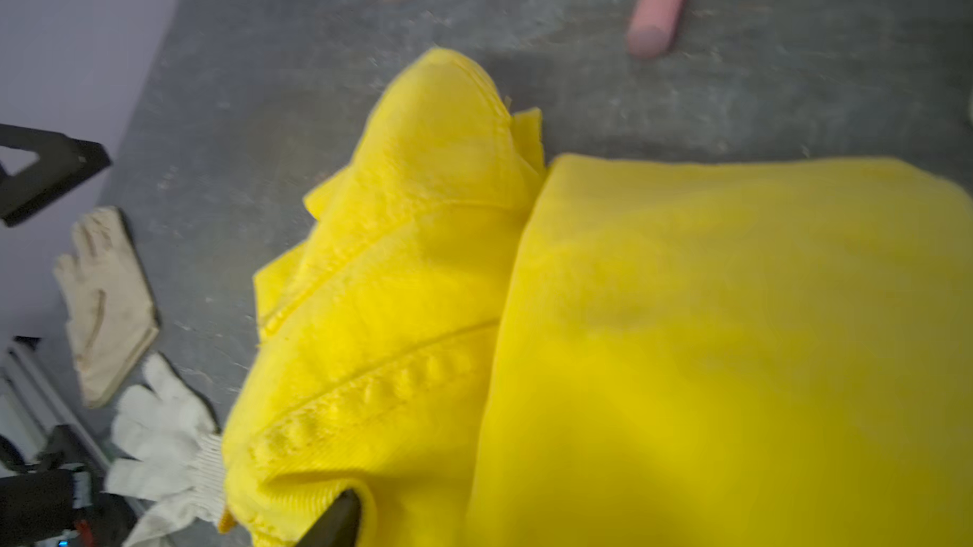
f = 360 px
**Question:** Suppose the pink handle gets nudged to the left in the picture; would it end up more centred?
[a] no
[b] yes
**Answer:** b

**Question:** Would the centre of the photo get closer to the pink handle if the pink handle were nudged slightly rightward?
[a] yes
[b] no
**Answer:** b

